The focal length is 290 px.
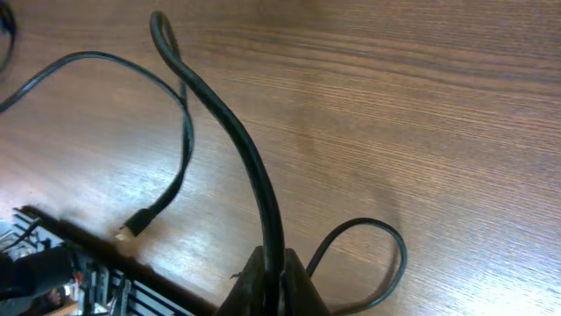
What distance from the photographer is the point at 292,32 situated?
30.5 cm

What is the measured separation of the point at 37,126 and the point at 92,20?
0.242 metres

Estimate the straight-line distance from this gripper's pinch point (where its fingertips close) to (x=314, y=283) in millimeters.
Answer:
246

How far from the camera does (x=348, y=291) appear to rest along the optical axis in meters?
0.298

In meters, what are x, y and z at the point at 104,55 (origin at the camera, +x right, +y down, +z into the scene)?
(-0.268, -0.157, 0.437)

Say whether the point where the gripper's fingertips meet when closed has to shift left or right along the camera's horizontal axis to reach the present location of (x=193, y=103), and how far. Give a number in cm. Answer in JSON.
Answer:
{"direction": "left", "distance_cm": 11.0}

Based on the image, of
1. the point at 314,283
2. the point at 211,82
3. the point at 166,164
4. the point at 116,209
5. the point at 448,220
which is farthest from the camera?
the point at 116,209

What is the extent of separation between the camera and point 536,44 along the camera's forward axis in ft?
0.723

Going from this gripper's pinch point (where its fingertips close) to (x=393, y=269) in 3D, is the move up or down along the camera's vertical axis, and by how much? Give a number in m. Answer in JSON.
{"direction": "down", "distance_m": 0.076}

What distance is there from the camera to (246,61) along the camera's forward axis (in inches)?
13.03

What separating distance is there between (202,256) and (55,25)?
46.9cm

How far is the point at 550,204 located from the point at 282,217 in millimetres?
235

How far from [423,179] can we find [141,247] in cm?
39.9

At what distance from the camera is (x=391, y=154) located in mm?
271

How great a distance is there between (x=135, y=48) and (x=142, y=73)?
3.9 centimetres

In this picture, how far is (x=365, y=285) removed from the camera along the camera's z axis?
0.290 m

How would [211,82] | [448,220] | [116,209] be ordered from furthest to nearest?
[116,209] > [211,82] > [448,220]

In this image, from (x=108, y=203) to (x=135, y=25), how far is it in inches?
10.93

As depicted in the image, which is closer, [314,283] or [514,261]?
[514,261]

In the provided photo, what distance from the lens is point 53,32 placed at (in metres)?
0.488

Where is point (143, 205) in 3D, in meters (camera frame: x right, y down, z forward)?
(-0.201, 0.072, 0.422)

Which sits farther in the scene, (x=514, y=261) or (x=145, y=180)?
(x=145, y=180)

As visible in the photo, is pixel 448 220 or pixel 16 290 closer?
pixel 448 220

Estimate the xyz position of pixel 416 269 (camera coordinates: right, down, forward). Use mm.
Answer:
(132, 106, 268)

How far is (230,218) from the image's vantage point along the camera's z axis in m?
0.356

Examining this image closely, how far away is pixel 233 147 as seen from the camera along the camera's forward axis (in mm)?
347

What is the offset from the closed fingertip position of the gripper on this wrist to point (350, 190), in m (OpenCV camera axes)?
(0.074, -0.001, 0.196)
